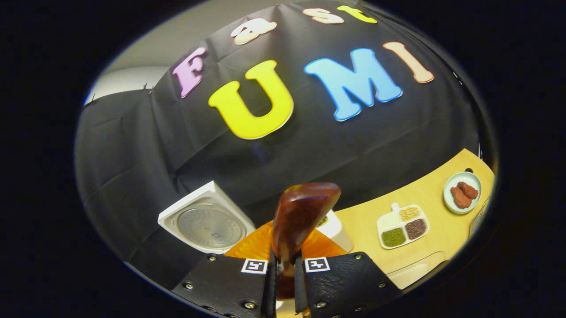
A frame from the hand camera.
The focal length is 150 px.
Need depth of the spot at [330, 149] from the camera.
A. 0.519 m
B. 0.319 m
A
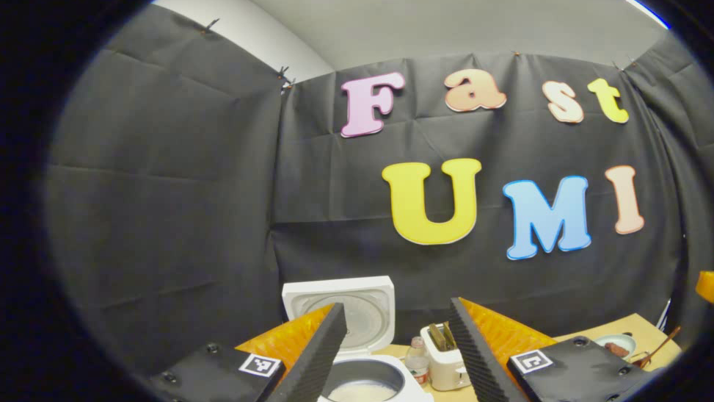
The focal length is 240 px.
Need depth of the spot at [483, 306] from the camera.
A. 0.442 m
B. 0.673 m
B
